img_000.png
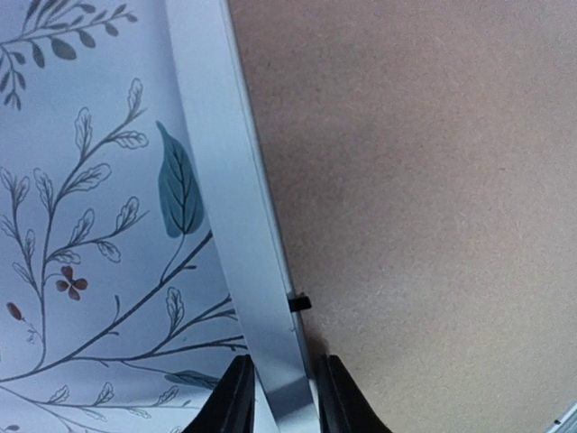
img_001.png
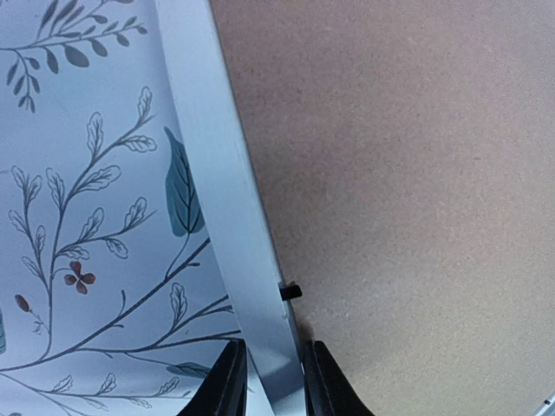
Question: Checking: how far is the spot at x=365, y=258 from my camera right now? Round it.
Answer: Roughly 10 centimeters.

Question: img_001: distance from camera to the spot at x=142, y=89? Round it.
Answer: Roughly 9 centimeters.

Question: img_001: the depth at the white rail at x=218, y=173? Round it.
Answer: Roughly 8 centimeters.

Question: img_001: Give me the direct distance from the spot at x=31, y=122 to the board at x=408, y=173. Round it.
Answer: Roughly 14 centimeters.

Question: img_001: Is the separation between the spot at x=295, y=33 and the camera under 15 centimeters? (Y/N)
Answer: Y.

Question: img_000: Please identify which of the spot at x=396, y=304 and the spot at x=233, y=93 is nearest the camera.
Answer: The spot at x=233, y=93.

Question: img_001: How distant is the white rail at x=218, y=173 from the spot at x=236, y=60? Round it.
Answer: Roughly 4 centimeters.

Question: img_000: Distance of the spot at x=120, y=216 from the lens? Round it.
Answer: Roughly 9 centimeters.

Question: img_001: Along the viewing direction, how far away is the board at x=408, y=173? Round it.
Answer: Roughly 10 centimeters.

